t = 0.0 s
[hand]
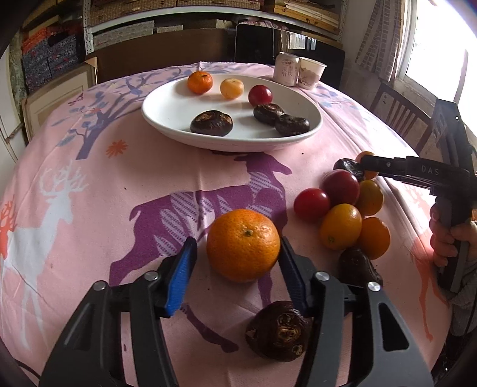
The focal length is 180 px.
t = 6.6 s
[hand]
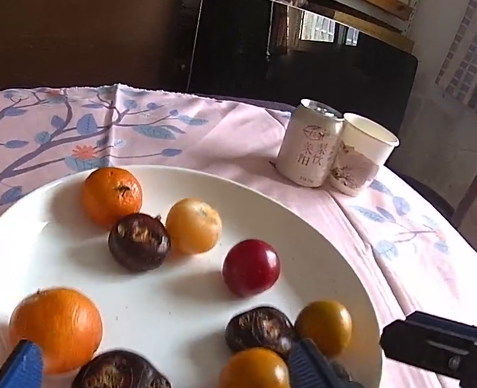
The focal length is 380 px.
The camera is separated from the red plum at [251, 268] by 24.1 cm.
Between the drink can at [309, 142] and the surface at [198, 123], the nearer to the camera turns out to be the drink can at [309, 142].
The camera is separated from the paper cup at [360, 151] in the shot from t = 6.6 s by 42.6 cm.
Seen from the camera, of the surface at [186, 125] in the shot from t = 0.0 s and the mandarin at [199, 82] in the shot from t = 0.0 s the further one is the mandarin at [199, 82] in the shot from t = 0.0 s.
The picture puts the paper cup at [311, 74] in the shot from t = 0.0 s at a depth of 36.9 cm.
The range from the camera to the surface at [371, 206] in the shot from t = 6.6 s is 44.7 cm.
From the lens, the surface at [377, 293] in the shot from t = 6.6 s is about 31.3 cm away.
